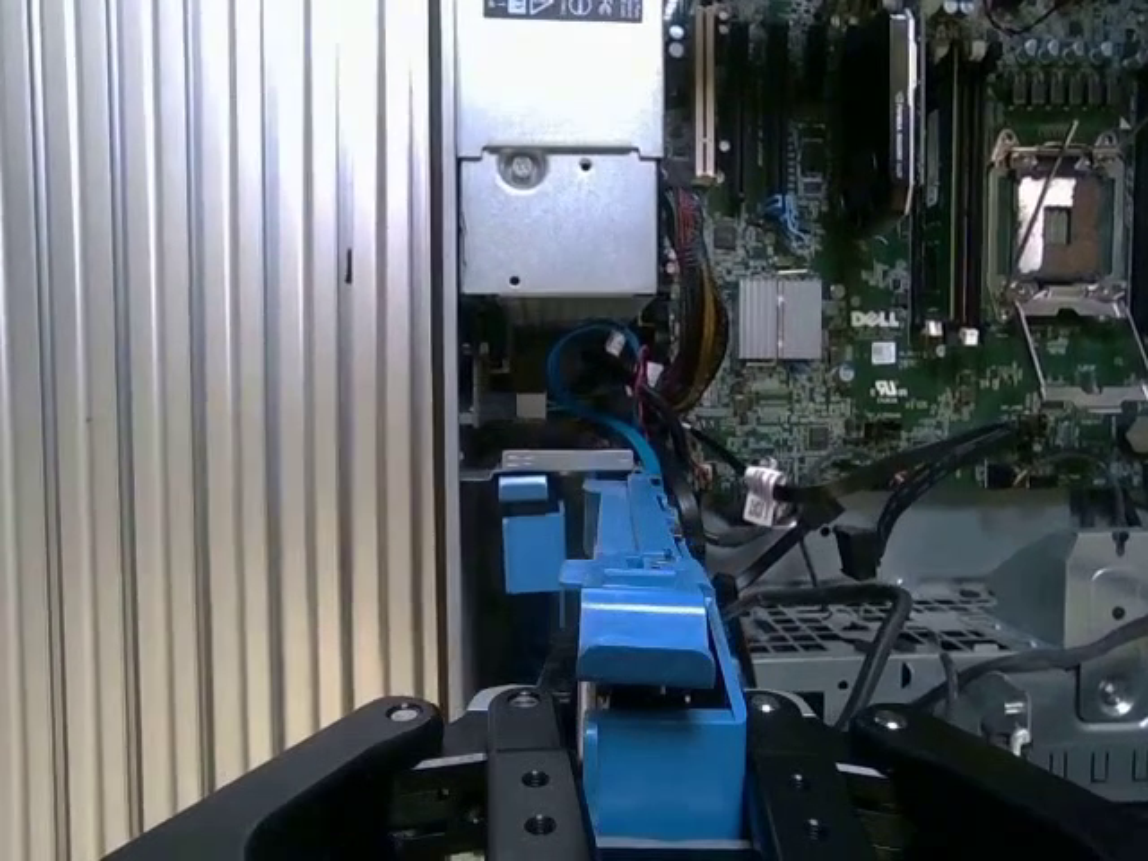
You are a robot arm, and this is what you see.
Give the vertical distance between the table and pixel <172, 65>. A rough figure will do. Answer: Its height is 0 centimeters.
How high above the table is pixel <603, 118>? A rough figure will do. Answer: Its height is 17 centimeters.
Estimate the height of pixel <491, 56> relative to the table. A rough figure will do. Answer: Its height is 17 centimeters.
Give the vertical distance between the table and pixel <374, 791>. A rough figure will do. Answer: It's 29 centimeters up.
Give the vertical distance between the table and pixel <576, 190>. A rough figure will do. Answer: It's 17 centimeters up.
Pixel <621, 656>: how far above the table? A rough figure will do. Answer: Its height is 29 centimeters.
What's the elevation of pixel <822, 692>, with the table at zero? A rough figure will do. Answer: It's 10 centimeters up.
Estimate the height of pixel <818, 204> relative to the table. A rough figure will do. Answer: It's 2 centimeters up.
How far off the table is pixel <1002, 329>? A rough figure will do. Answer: Its height is 2 centimeters.
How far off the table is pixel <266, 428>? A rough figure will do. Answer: It's 0 centimeters up.
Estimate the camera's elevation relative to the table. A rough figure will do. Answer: It's 39 centimeters up.
